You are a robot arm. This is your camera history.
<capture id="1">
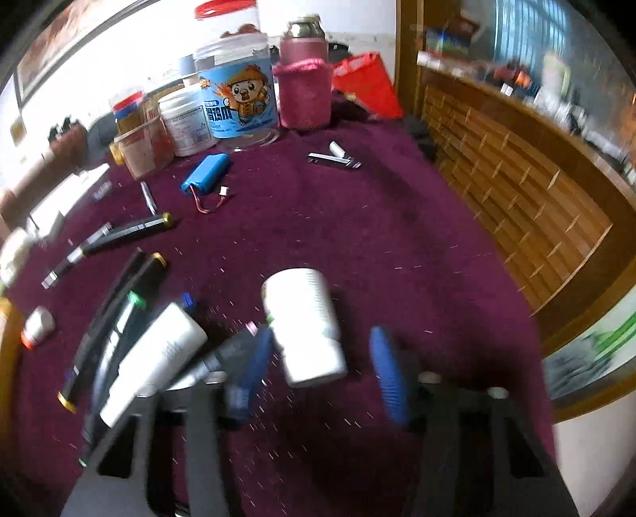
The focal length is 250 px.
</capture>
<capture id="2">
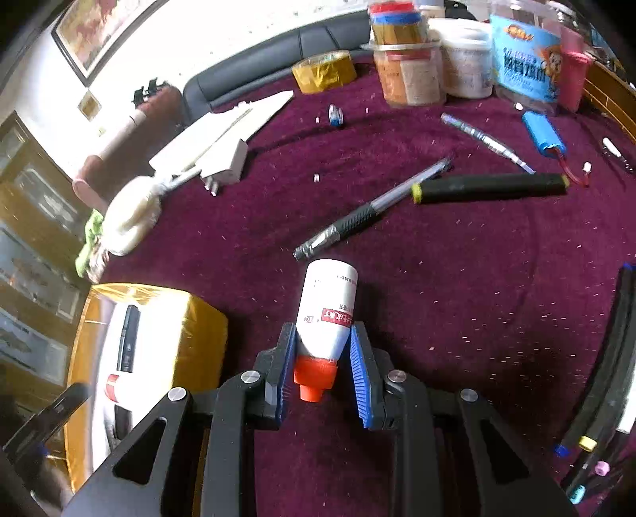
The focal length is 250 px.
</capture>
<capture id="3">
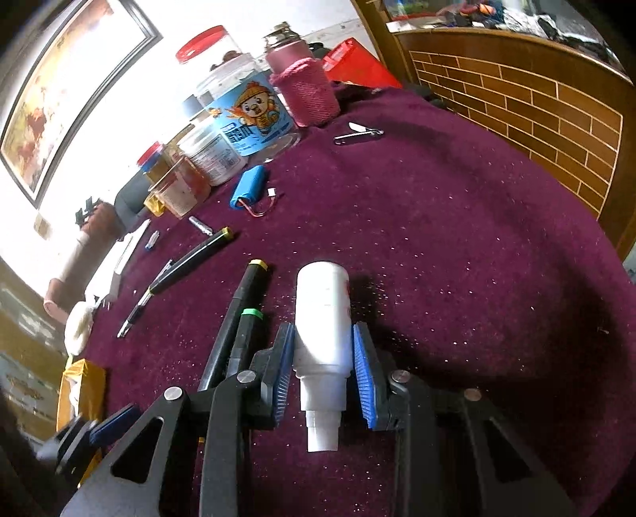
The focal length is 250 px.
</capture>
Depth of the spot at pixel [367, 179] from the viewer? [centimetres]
20.7 cm
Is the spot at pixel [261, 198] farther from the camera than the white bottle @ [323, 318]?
yes
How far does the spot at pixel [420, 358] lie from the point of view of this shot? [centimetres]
11.1 cm
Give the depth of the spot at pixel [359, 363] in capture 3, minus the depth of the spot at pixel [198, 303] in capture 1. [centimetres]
-6.2 cm
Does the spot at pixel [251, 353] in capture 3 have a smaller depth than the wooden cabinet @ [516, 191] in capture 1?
yes
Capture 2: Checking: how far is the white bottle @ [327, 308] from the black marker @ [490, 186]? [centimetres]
14.8 cm
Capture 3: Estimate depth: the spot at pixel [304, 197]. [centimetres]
23.3 cm
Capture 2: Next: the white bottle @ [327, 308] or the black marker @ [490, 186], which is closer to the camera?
the white bottle
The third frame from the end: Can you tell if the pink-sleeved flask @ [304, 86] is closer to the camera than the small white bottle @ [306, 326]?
no
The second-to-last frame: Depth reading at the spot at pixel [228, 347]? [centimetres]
15.7 cm
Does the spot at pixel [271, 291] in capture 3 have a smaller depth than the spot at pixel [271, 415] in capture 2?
no
